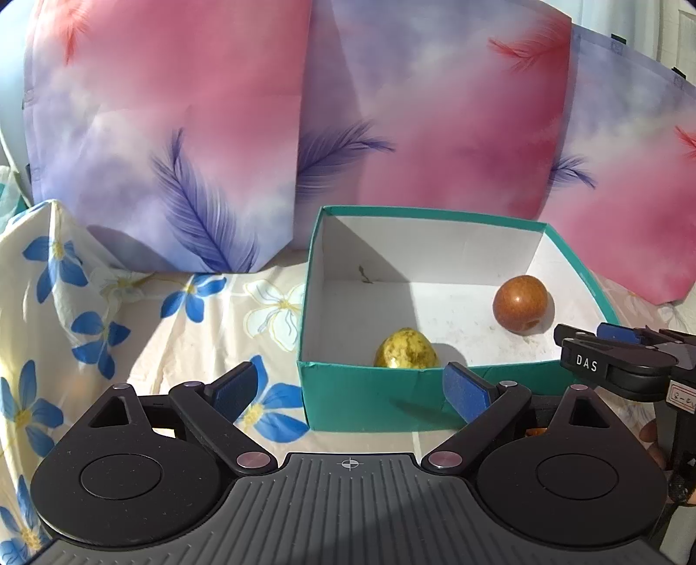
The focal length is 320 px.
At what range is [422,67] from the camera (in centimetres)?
33.0

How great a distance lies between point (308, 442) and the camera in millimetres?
263

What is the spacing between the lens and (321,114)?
358 millimetres

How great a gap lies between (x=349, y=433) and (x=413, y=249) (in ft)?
0.74

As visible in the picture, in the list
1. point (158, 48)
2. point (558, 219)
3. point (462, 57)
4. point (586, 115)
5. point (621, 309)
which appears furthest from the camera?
point (558, 219)

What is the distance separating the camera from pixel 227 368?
0.32 metres

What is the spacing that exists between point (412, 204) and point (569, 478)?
17.43 inches

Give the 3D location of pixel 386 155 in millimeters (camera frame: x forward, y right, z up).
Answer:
(406, 51, 174)

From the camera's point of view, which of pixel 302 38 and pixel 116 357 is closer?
pixel 302 38

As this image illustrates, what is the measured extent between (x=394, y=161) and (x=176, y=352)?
14.29 inches

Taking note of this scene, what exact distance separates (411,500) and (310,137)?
39.9cm

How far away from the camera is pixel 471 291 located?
0.41m

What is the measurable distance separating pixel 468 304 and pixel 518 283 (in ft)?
0.26

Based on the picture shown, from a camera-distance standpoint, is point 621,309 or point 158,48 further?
point 621,309

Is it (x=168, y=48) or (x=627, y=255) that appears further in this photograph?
(x=627, y=255)

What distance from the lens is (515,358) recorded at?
13.04 inches

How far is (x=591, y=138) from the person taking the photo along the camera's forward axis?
0.38 meters

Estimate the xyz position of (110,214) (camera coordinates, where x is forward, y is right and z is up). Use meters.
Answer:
(0.348, -0.324, 0.098)

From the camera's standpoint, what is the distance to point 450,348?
1.125ft

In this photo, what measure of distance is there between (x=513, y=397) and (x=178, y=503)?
0.09 meters

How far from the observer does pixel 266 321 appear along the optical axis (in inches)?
14.36

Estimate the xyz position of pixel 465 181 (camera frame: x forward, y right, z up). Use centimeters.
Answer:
(43.8, 17.2, 15.5)

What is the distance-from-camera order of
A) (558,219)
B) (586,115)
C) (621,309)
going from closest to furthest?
1. (586,115)
2. (621,309)
3. (558,219)
